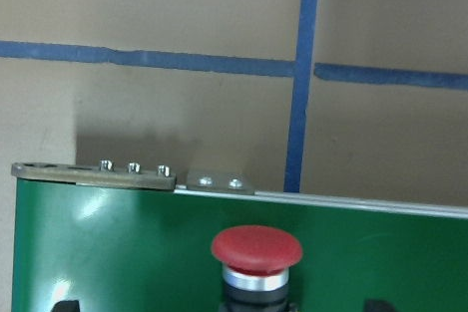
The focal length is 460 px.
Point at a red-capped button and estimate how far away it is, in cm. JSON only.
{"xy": [254, 250], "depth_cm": 22.2}
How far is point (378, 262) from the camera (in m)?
0.227
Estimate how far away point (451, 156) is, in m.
0.289
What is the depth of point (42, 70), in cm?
29.5
